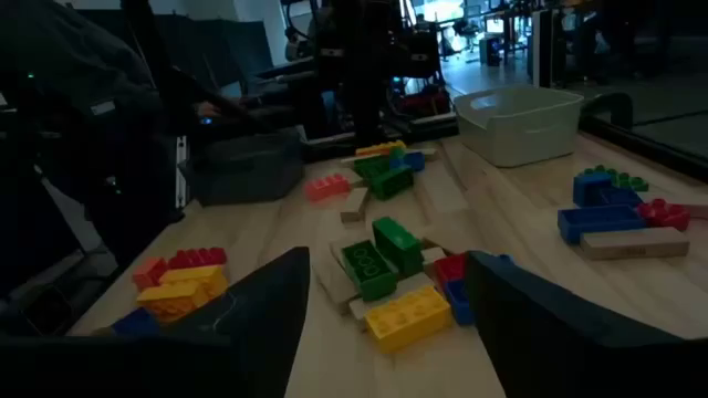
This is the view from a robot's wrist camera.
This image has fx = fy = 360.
Relative to the gripper, the small blue brick located at (x=456, y=293) is on the right.
camera-frame move from the small blue brick located at (x=456, y=293) to the green brick located at (x=370, y=272): 0.069 m to the left, 0.013 m up and 0.022 m forward
